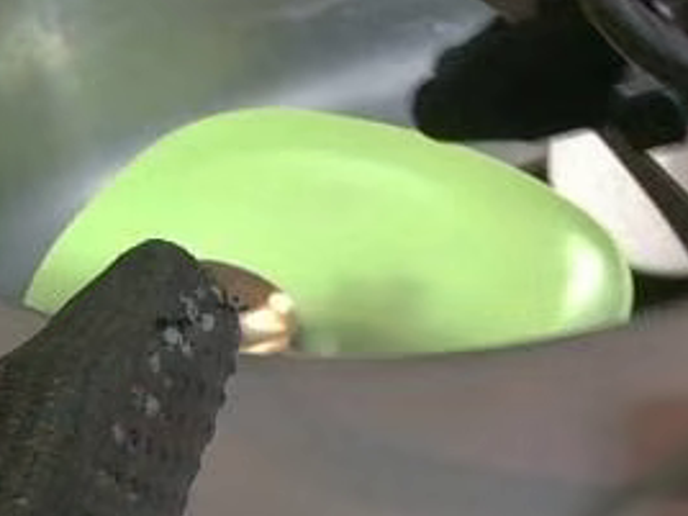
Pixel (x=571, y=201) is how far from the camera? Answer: Around 423 millimeters.
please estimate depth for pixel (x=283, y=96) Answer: Around 505 millimeters.
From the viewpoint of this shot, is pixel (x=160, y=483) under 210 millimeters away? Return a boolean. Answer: True
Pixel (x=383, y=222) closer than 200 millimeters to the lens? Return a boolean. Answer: False
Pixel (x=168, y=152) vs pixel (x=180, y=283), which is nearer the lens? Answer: Pixel (x=180, y=283).
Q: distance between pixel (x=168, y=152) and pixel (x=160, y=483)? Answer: Around 384 millimeters.
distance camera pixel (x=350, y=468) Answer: Around 124 millimeters.
